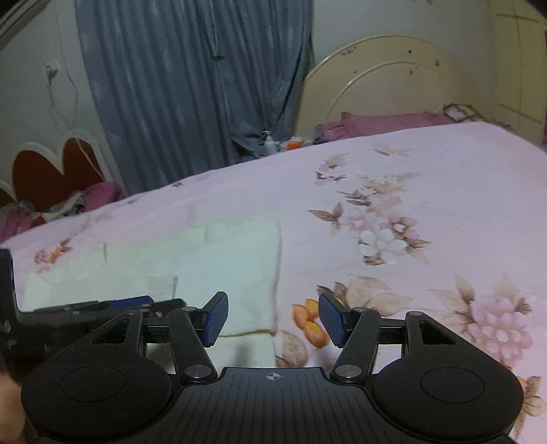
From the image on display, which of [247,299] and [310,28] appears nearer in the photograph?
[247,299]

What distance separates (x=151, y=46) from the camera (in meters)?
1.029

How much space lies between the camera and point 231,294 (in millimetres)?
263

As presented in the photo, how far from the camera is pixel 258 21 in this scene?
1.070m

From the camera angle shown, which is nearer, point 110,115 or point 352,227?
point 352,227

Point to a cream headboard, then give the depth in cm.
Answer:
(394, 79), 133.9 cm

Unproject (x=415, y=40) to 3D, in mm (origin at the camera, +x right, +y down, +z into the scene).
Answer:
(989, -1365, 1160)

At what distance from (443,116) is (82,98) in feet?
8.403

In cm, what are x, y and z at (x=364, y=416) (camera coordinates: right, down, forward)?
(2.0, 3.9, 4.2)

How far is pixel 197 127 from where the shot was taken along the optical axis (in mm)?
1389

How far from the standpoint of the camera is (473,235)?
255 mm

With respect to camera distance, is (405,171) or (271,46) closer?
(405,171)

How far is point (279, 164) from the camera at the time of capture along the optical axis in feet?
1.615

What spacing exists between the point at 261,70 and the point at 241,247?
135.7 centimetres

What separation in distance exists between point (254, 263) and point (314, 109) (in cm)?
144.4

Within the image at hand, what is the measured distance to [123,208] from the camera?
47.4cm

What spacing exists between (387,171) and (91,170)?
1771mm

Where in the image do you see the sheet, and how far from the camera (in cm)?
[409, 191], 35.4 cm

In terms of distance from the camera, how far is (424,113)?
147.5 centimetres
